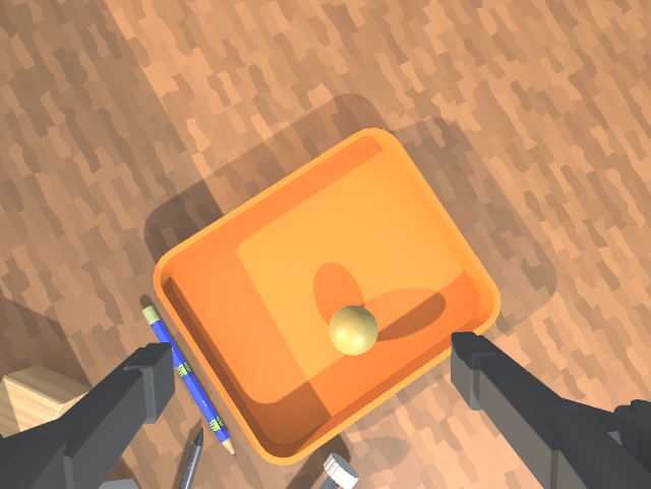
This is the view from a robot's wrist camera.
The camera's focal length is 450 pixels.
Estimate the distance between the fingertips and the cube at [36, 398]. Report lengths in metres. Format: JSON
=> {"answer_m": 0.285}
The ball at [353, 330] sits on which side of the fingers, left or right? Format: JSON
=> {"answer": "right"}
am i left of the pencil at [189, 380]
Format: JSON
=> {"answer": false}
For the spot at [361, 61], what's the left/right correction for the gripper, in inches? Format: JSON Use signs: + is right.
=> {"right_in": 1.9}
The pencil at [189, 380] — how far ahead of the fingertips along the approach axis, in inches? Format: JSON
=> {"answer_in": 8.6}
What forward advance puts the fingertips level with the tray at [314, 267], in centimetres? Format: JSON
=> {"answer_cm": 24.8}
